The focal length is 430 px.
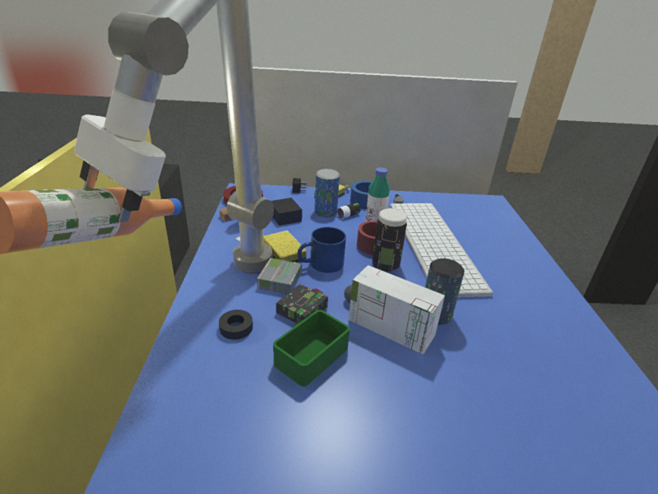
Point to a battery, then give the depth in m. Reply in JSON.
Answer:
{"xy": [349, 210], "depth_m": 1.221}

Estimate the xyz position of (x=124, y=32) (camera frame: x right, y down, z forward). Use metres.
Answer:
(-0.258, -0.270, 0.549)

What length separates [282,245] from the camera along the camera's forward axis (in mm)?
1045

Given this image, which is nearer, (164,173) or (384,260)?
(384,260)

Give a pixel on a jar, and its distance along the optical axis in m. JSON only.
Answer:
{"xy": [389, 239], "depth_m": 0.971}

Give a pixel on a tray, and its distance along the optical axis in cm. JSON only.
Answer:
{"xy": [310, 345], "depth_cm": 80.3}

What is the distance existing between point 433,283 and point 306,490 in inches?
16.71

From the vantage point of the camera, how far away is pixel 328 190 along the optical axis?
3.894 feet

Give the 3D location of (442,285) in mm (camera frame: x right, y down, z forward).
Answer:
(213, 72, 820)

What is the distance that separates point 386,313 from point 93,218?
506 millimetres

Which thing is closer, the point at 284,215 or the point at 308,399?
the point at 308,399

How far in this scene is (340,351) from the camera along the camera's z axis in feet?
2.56

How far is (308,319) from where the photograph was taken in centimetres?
79.6

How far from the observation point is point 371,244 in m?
1.06

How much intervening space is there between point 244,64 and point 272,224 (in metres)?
0.50

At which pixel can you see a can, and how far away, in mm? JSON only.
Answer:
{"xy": [446, 285], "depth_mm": 817}

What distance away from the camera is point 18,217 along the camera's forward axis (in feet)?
1.70

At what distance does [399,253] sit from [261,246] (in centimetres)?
31.4

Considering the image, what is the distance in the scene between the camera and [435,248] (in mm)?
1090

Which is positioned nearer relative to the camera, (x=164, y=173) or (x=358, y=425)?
(x=358, y=425)

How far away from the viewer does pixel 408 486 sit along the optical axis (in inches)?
23.33
